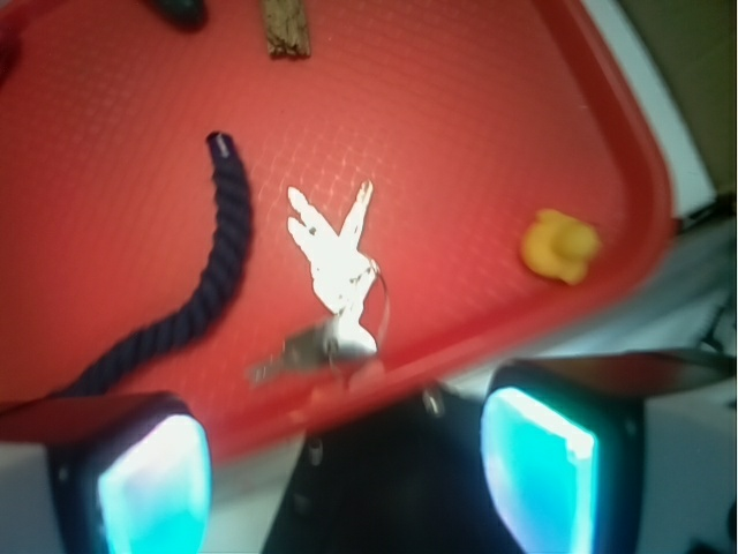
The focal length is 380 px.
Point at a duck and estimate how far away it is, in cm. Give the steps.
Position in the image: (559, 247)
Edges: (527, 231), (589, 262)
Size in the image = sqrt((589 - 527)^2 + (262 - 231)^2) = 69 px
Physical size: about 3.1 cm
Distance from the camera = focal length * physical size / size in the image = 380 * 3.1 / 69 = 17.1 cm
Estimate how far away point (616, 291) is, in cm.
17.5
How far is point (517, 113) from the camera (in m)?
0.193
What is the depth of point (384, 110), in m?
0.195
